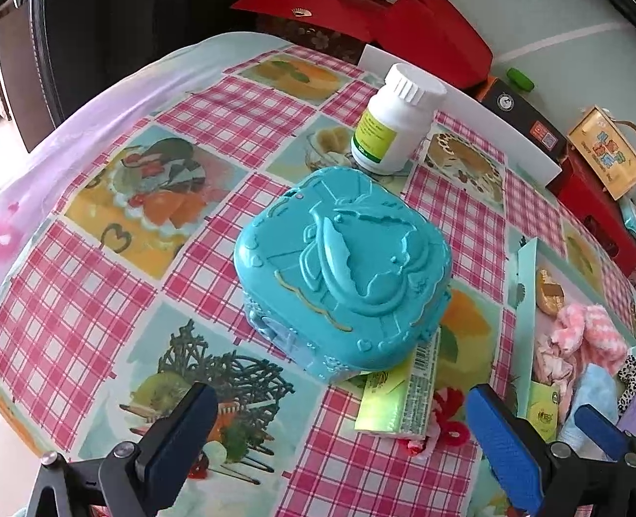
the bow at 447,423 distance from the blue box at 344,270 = 126 mm
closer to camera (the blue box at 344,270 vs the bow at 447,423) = the blue box
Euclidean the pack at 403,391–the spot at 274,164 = 201 mm
